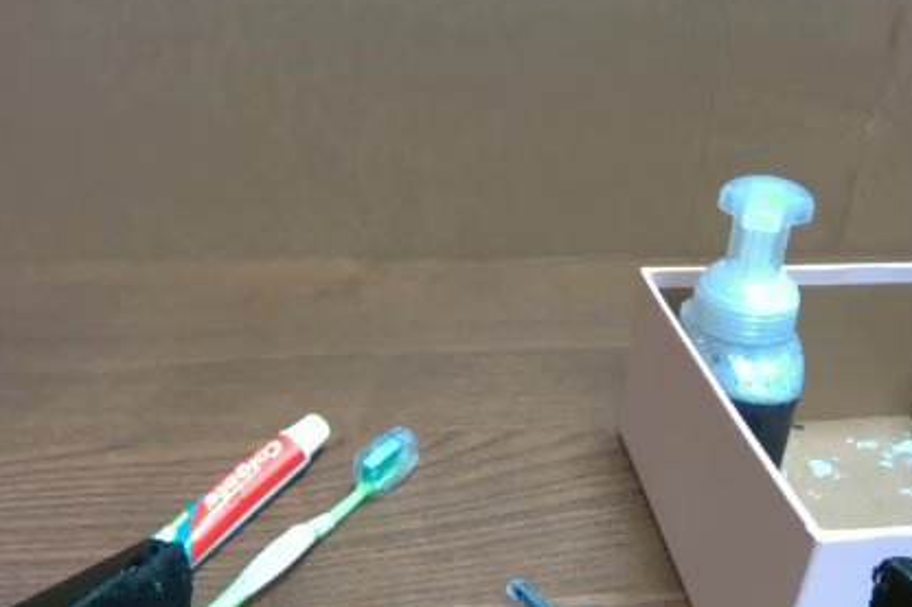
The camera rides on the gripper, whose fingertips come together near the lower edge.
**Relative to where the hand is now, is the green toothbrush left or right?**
left

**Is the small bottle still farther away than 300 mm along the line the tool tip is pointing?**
no

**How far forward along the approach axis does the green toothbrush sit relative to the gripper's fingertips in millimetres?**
around 216 mm

